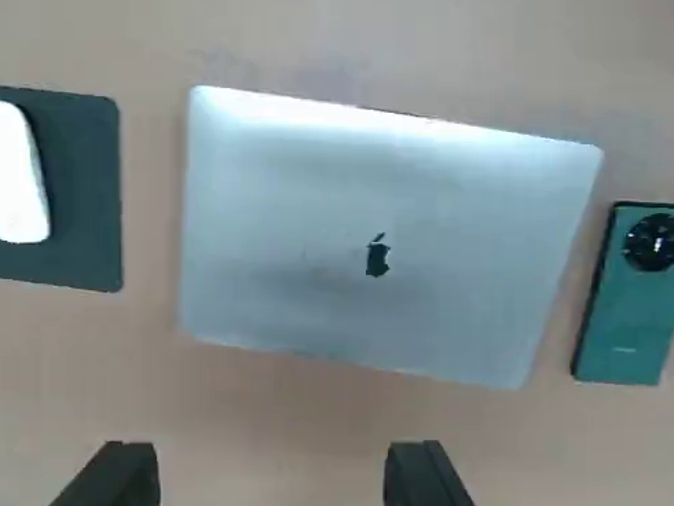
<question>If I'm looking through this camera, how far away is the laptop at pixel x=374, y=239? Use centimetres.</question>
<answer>43.0 cm or so.</answer>
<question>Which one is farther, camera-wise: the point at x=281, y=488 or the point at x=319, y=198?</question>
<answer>The farther one is the point at x=281, y=488.</answer>
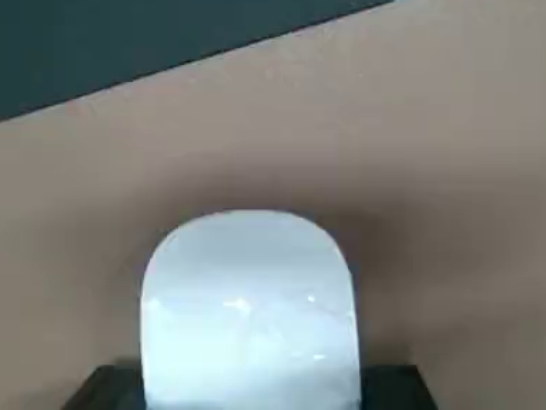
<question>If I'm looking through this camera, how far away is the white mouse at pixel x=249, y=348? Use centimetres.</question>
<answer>13.4 cm or so.</answer>
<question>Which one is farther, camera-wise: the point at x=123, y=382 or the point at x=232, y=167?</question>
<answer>The farther one is the point at x=232, y=167.</answer>
